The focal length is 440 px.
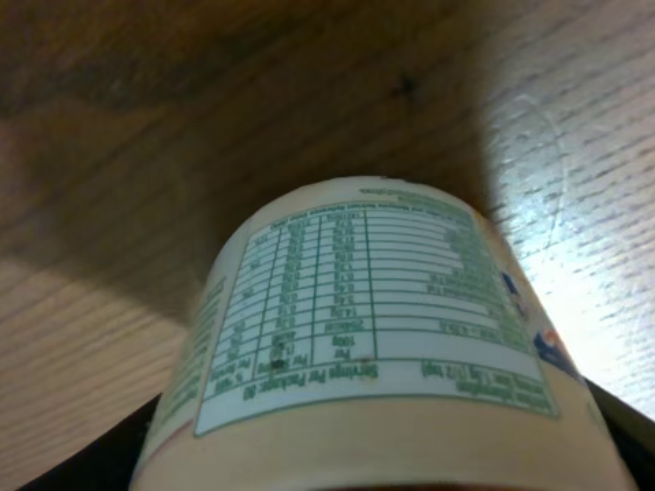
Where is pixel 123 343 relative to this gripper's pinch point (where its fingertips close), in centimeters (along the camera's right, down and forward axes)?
(-5.8, -1.0, 1.9)

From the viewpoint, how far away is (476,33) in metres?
0.07

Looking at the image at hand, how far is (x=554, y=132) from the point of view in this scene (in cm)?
7.9

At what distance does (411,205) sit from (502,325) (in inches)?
1.04

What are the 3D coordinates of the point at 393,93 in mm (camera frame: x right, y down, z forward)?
(12, -26, 76)

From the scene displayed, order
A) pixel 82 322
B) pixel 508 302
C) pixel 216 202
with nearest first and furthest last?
pixel 508 302 < pixel 216 202 < pixel 82 322

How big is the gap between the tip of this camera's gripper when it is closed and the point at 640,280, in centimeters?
7.1

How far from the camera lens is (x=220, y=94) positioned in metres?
0.08

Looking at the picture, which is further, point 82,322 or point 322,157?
point 82,322

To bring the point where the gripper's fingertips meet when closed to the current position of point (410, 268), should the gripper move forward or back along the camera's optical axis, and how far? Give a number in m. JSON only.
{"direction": "back", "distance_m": 0.028}

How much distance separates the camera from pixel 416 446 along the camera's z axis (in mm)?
48

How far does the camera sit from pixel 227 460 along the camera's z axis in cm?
5.2

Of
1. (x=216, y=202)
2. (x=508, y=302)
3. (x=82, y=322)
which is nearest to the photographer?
(x=508, y=302)

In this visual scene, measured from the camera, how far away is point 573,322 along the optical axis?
10.7 centimetres

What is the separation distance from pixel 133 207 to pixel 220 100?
0.03 meters

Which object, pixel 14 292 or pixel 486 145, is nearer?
pixel 486 145

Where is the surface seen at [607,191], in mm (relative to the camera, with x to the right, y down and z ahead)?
(57, -11, 85)

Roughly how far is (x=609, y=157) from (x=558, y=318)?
0.04 meters

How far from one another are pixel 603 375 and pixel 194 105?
0.12 m

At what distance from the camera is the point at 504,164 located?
8.3 centimetres

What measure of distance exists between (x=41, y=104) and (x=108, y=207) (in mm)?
21

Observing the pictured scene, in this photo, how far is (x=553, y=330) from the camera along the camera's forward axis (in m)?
0.07

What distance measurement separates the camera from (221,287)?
79 mm

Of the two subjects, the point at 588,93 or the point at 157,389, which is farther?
the point at 157,389

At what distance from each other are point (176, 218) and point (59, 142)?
2.4cm

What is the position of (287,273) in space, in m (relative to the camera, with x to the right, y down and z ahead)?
(-0.006, 0.004, 0.070)

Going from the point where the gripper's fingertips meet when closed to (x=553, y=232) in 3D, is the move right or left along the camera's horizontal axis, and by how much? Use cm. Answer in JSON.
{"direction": "right", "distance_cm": 4.1}
